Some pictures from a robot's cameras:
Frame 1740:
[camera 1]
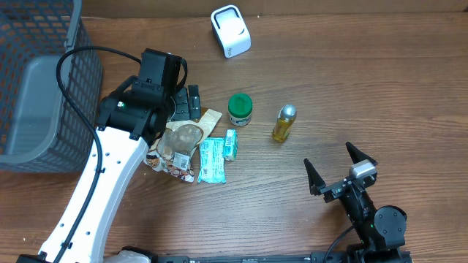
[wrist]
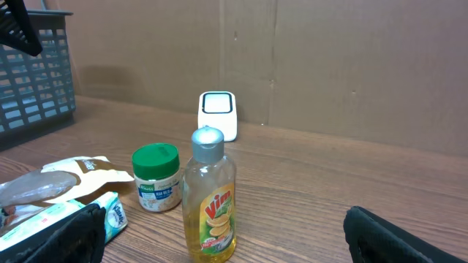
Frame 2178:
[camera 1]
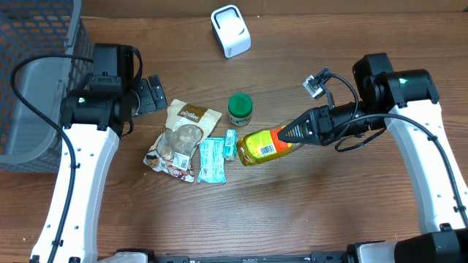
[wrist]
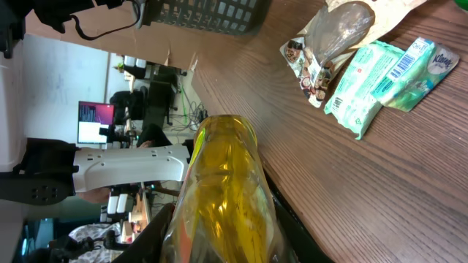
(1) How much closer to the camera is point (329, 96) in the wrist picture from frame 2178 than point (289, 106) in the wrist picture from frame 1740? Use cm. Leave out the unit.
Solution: 21.7
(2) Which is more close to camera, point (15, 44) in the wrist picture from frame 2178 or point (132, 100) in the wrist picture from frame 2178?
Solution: point (15, 44) in the wrist picture from frame 2178
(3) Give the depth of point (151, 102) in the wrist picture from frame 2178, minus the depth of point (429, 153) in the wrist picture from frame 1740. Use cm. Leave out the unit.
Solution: 191.1
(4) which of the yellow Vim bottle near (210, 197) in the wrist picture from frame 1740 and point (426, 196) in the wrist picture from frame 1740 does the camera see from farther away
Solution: point (426, 196) in the wrist picture from frame 1740
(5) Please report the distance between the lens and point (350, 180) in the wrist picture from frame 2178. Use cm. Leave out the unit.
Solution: 35.1
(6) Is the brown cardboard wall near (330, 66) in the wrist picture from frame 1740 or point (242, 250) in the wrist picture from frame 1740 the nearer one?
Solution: point (242, 250) in the wrist picture from frame 1740
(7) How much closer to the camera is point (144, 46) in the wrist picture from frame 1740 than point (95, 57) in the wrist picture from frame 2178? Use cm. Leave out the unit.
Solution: 215.5
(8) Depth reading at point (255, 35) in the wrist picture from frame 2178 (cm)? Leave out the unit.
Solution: 60.6
